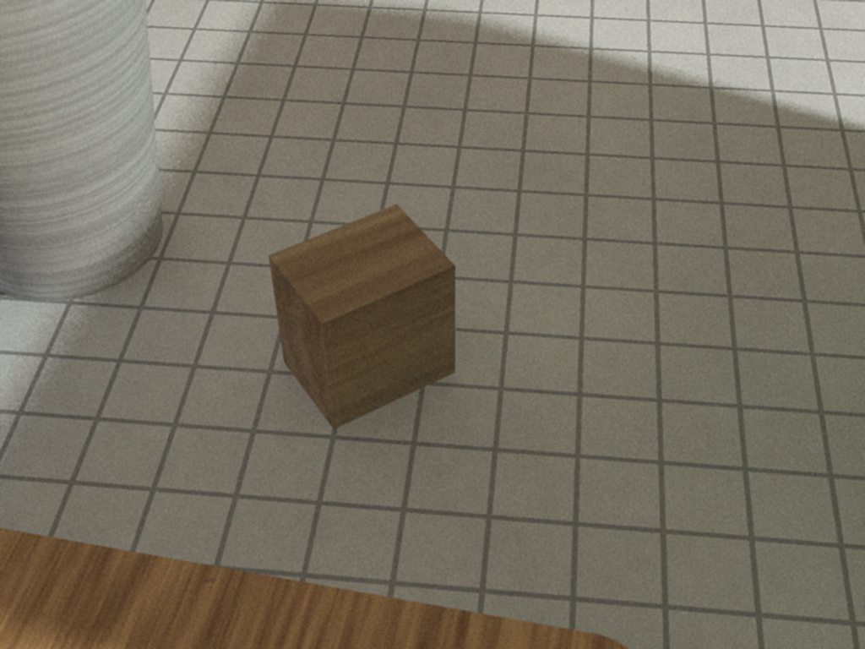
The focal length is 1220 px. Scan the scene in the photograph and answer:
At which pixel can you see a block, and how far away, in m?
(365, 313), 0.269 m

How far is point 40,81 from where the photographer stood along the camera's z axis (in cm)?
26.7

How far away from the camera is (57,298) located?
319 millimetres

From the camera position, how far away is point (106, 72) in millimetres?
278

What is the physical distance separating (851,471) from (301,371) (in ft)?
0.424

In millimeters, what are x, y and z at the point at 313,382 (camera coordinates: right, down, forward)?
(-28, 14, 287)

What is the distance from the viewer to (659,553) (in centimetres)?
26.3

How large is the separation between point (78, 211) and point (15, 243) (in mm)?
19

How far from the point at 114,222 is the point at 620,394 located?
0.134 meters

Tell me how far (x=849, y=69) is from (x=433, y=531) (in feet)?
0.729

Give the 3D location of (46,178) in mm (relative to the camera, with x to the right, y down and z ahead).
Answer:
(-91, -34, 287)

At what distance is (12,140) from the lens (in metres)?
0.276

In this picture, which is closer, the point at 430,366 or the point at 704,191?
the point at 430,366

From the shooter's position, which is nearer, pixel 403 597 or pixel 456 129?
pixel 403 597

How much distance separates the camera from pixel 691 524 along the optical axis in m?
0.268

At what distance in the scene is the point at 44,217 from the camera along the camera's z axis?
29.6 cm

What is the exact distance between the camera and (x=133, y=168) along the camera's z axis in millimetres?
305

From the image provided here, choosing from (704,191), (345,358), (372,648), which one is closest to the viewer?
(372,648)
